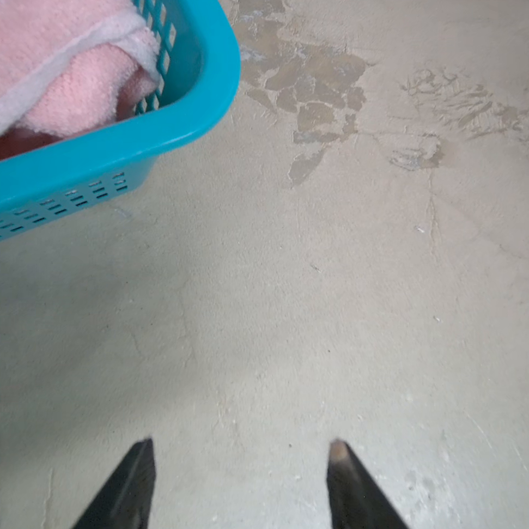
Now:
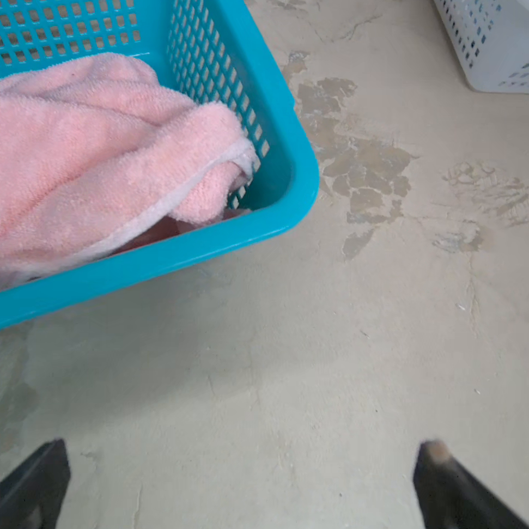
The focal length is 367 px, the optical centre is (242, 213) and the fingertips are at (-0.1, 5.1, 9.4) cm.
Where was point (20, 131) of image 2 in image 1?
out of view
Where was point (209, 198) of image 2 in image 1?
[81, 97]
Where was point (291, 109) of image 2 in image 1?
out of view
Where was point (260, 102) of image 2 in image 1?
out of view
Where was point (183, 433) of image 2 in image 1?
[104, 402]
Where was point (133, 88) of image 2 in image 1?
out of view
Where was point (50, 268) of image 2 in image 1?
out of view
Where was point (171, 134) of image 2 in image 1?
out of view
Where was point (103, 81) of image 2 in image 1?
out of view
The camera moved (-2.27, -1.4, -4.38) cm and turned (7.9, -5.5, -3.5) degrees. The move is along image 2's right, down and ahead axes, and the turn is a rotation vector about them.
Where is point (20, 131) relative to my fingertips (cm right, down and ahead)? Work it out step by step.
Match in image 1: out of view, so can't triangulate
Depth by eye ~ 19.9 cm
Right of the camera ~ -12.0 cm
Down from the camera ~ -4.1 cm
From the fingertips = (right, down, depth) - fingertips = (-12.0, -4.1, 19.9) - (-0.1, 5.1, 9.4) = (-11.9, -9.2, 10.5) cm
Between the fingers? no
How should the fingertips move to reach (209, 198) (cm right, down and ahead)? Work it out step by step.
Match in image 1: (81, 97)
Lens distortion: small
Without the rotation = (81, 97) rotated by (-7.9, 5.5, 3.5) degrees = (131, 146)
Shift in x = 131 - 209 = -78 px
Pixels from centre = 131 - 242 = -111 px
Depth = (focal length * move right - pixels from centre * move ahead) / shift = (367 * (-2.27) - (-111) * (-4.38)) / (-78) = (-833.09 - 486.18) / (-78) = -1319.27 / (-78) = 16.9 cm
Right of the camera = (x - centre x) * depth / focal length = (209 - 242) * 16.9 / 367 = -1.5 cm
Down from the camera = (y - centre y) * depth / focal length = (198 - 213) * 16.9 / 367 = -0.7 cm
From the fingertips = (right, down, depth) - fingertips = (-1.5, -0.7, 16.9) - (-0.1, 5.1, 9.4) = (-1.4, -5.8, 7.5) cm
Between the fingers? no
